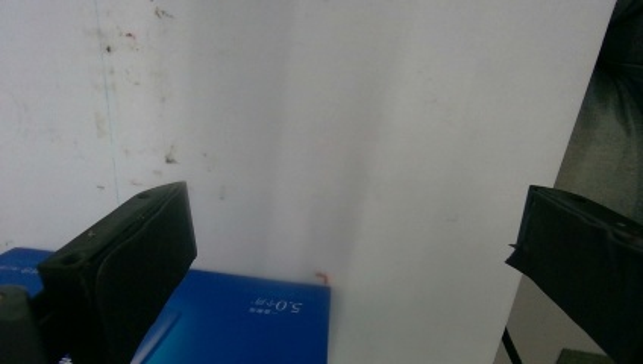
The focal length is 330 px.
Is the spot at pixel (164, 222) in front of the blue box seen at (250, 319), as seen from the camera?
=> Yes.
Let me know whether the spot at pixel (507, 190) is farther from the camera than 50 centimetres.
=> No.
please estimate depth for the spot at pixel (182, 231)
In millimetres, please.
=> 84 millimetres.
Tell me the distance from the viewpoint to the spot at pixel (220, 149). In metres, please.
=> 0.219 metres.
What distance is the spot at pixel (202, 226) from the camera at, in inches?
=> 9.4 inches.
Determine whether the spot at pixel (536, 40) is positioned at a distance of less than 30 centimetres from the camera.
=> Yes.
